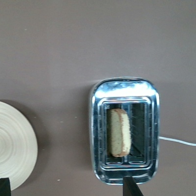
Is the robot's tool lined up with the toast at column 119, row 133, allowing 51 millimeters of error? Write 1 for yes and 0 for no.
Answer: 0
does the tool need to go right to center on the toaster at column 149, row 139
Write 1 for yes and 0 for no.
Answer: 1
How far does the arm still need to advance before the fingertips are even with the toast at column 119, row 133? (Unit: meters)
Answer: about 0.235 meters
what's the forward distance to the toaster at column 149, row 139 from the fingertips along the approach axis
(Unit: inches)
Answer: about 10.6 inches
